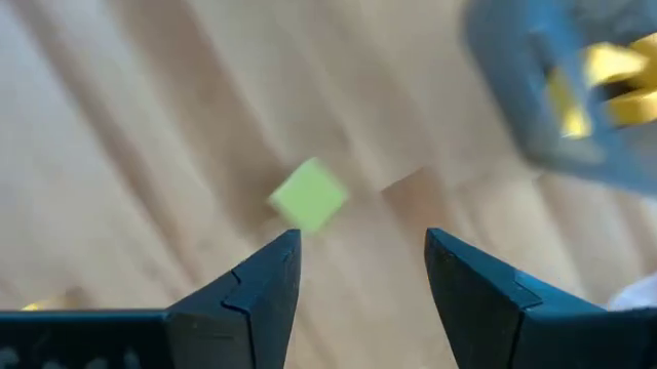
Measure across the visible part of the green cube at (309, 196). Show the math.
Physical span ≈ 3.2 cm
Edges: (289, 176), (331, 217)
Span in the image = √((331 - 289)² + (217 - 176)²) = 59 px
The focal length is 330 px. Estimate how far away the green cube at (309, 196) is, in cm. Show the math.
Depth = focal length · physical span / span in the image = 330 · 3.2 / 59 = 17.9 cm
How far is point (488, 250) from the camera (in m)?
0.220
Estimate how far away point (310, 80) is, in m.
0.202
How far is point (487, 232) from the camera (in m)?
0.219
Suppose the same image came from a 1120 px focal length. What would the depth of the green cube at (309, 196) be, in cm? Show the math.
Depth = focal length · physical span / span in the image = 1120 · 3.2 / 59 = 60.7 cm
